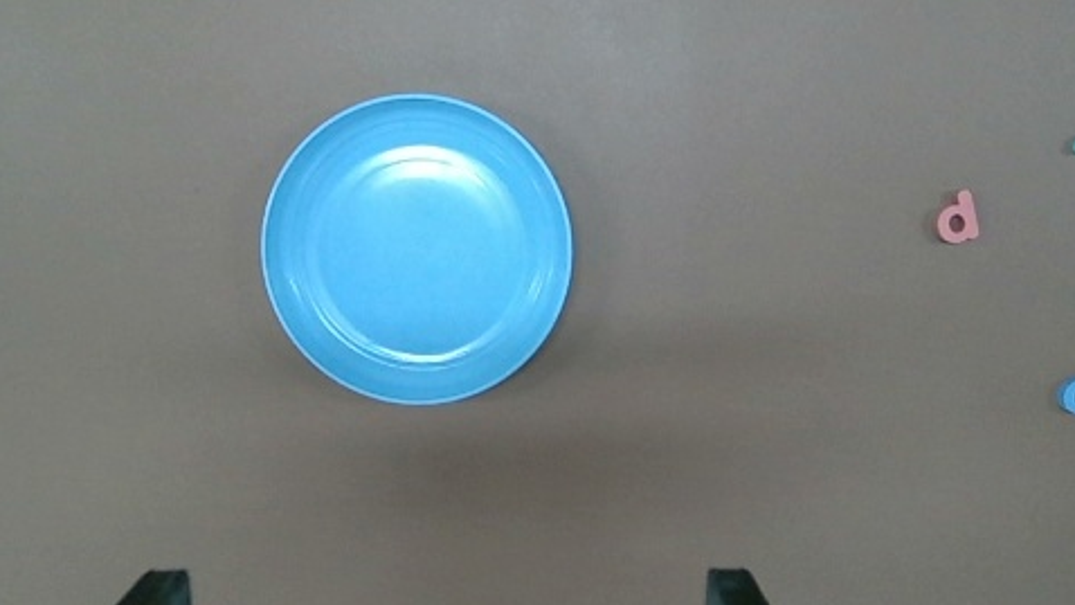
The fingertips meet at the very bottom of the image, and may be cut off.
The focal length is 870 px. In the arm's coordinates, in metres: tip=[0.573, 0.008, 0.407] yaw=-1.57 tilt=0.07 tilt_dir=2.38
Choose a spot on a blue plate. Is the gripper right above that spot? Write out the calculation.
Blue plate: pixel (417, 248)
Where the gripper would land: (521, 269)
Gap right in the image ≈ -0.068 m
Gap up in the image ≈ 0.013 m
Image right, in the arm's axes = (cos(yaw), sin(yaw)) = (cos(-1.57), sin(-1.57)) = (0.001, -1.000)
Image up, in the arm's axes = (-sin(yaw), cos(yaw)) = (1.000, 0.001)
Move = gap right × image right + gap up × image up = -0.068 × (0.001, -1.000) + 0.013 × (1.000, 0.001) = (0.013, 0.068) m
Goal = tip + move = (0.573, 0.008) + (0.013, 0.068) = (0.586, 0.076) m
Distance to move = √(0.013² + 0.068²) = 0.069 m
Lined up (within 0.02 m)? 0.069 ≥ 0.02, so no
